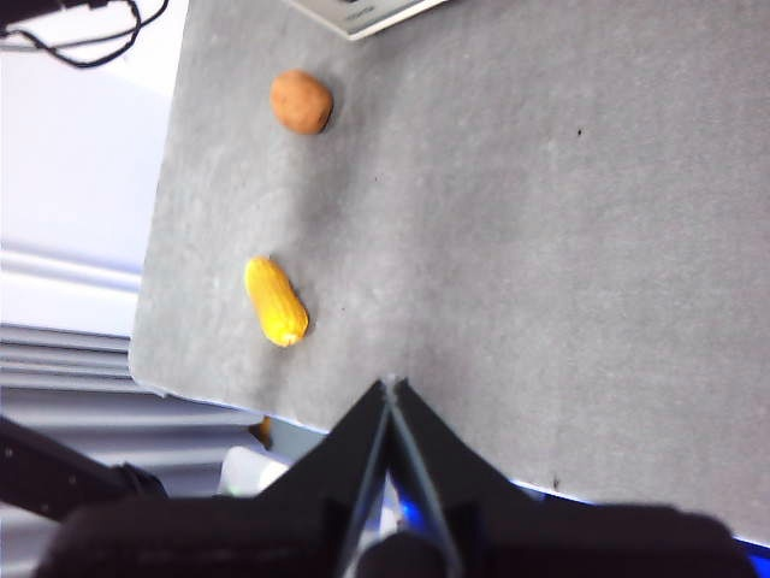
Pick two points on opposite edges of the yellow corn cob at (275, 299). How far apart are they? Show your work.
True span ~ 4.5 cm
Endpoints: (255, 309), (292, 291)
Span in the image = sqrt((292 - 255)**2 + (309 - 291)**2) = 41 px
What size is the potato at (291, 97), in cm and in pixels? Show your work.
True span ~ 7.5 cm
Endpoints: (270, 87), (328, 116)
Span in the image = sqrt((328 - 270)**2 + (116 - 87)**2) = 65 px
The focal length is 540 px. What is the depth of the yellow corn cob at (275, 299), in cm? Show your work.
Depth = focal length * true span / span in the image = 540 * 4.5 / 41 = 59.3 cm
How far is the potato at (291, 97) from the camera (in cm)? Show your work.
Depth = focal length * true span / span in the image = 540 * 7.5 / 65 = 62.3 cm
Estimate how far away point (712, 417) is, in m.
0.314
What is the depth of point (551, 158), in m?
0.414
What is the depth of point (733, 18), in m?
0.341
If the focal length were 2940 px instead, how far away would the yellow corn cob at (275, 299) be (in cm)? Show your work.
Depth = focal length * true span / span in the image = 2940 * 4.5 / 41 = 322.7 cm
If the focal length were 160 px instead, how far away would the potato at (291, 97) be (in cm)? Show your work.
Depth = focal length * true span / span in the image = 160 * 7.5 / 65 = 18.5 cm
